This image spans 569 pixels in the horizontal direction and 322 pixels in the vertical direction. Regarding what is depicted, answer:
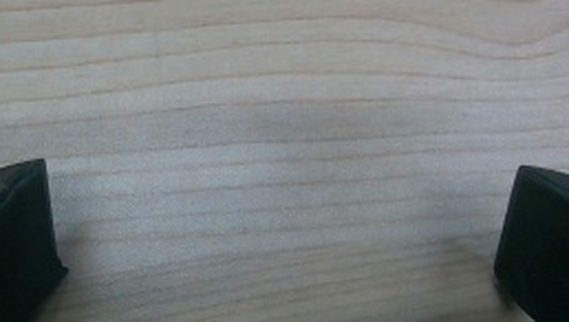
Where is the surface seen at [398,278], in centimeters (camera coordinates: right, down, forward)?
(2.3, 2.4, 10.0)

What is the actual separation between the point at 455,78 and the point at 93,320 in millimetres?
101

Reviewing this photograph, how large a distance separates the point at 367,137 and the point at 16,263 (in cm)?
7.8

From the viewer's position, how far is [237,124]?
11.2cm

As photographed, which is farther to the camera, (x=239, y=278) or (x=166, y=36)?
(x=166, y=36)

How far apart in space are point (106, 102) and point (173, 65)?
0.062ft

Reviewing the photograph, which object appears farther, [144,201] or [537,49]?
[537,49]

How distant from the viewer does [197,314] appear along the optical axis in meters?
0.092

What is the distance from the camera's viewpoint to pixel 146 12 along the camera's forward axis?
0.409ft

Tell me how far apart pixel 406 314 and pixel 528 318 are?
0.024 meters

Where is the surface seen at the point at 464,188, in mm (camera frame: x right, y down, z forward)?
(39, 6, 111)

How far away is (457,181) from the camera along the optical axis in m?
0.111

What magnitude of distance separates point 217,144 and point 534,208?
0.063m

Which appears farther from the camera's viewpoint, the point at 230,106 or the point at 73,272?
the point at 230,106

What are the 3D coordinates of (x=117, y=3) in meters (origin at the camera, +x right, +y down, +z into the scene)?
(-0.045, -0.042, 0.125)

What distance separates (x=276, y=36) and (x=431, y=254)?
6.5cm

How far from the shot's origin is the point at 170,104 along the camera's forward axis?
113mm

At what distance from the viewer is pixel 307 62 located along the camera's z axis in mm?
122

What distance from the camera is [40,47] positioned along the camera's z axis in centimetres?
11.6

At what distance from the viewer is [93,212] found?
99 millimetres

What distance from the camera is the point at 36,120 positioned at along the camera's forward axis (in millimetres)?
107
